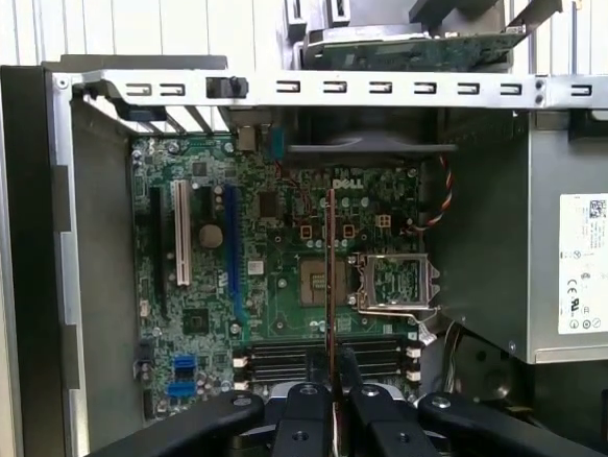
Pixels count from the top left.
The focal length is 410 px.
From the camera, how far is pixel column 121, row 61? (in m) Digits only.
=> 0.217
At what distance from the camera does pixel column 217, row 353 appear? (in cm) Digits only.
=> 35.5
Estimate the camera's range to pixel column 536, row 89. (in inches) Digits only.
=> 8.1
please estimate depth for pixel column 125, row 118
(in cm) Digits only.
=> 22.2
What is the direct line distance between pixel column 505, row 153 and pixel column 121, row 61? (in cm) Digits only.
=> 22.2
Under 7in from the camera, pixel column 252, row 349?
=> no
